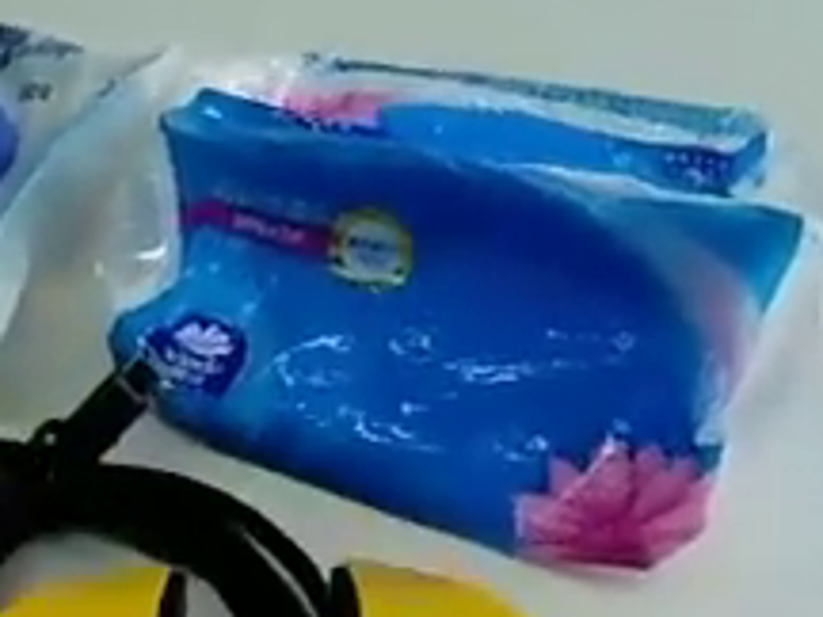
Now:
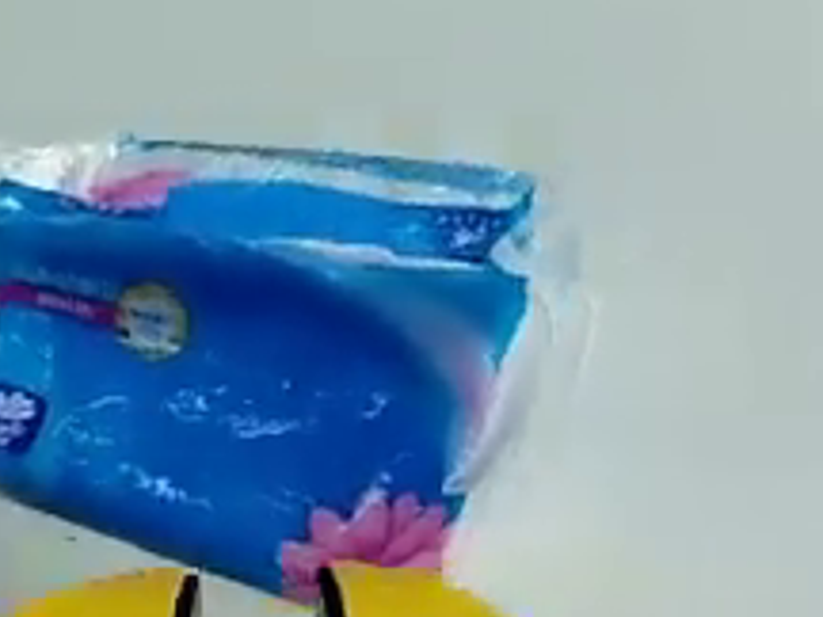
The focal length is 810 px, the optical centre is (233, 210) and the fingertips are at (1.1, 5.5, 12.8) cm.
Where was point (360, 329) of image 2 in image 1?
[607, 265]
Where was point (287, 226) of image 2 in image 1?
[520, 153]
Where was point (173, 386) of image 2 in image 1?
[395, 323]
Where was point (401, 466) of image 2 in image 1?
[643, 416]
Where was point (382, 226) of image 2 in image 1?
[613, 161]
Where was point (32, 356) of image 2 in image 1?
[232, 285]
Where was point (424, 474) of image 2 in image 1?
[672, 424]
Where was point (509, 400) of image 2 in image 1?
[776, 347]
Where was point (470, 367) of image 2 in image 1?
[728, 311]
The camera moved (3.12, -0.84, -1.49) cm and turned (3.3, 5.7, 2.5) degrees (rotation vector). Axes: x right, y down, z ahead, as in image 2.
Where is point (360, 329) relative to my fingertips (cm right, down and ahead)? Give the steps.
In image 1: (607, 265)
Lens distortion: too large to triangulate
Depth ≈ 16.0 cm
Right of the camera = (x - centre x) * depth / focal length = (360 - 233) * 16.0 / 810 = 2.5 cm
Down from the camera = (y - centre y) * depth / focal length = (329 - 210) * 16.0 / 810 = 2.4 cm
Offset = (right, down, depth) - fingertips = (2.5, 2.4, 16.0) - (1.1, 5.5, 12.8) = (1.4, -3.1, 3.2) cm
Would closing now pinch that exact spot? no
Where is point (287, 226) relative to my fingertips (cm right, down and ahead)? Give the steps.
In image 1: (520, 153)
Lens distortion: too large to triangulate
Depth ≈ 18.5 cm
Right of the camera = (x - centre x) * depth / focal length = (287 - 233) * 18.5 / 810 = 1.2 cm
Down from the camera = (y - centre y) * depth / focal length = (226 - 210) * 18.5 / 810 = 0.4 cm
Offset = (right, down, depth) - fingertips = (1.2, 0.4, 18.5) - (1.1, 5.5, 12.8) = (0.1, -5.1, 5.7) cm
Would closing now pinch that exact spot? no
